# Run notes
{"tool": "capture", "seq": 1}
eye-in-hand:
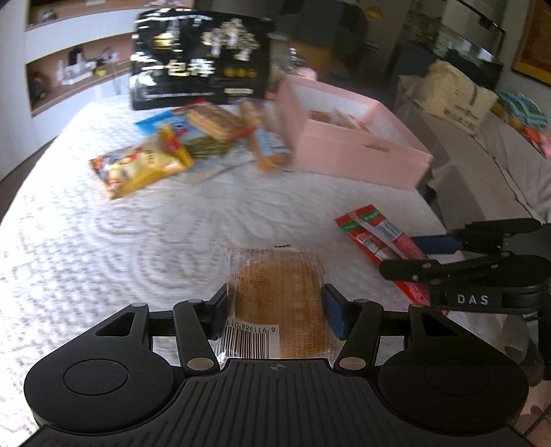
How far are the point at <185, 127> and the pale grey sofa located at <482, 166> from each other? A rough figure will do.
roughly 136 centimeters
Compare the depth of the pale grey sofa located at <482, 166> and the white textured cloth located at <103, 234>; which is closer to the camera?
the white textured cloth
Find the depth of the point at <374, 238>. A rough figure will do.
roughly 22 centimeters
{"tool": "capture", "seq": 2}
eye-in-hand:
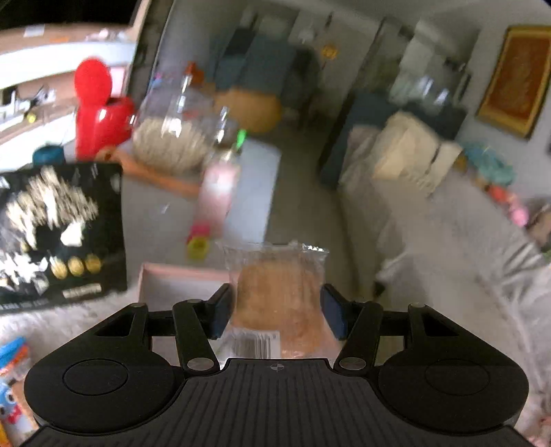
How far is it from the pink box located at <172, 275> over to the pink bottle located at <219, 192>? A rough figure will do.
roughly 31 centimeters
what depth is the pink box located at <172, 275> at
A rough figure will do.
roughly 25 centimeters
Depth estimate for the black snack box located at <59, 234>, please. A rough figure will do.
roughly 18 centimeters
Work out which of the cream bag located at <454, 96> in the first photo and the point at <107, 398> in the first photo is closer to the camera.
the point at <107, 398> in the first photo
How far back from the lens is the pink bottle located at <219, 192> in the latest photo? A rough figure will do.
roughly 54 centimeters
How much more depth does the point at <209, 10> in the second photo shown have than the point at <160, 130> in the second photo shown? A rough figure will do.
roughly 165 centimeters
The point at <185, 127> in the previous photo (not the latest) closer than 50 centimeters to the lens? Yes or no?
yes
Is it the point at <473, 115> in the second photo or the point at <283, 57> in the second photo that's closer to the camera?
the point at <283, 57> in the second photo
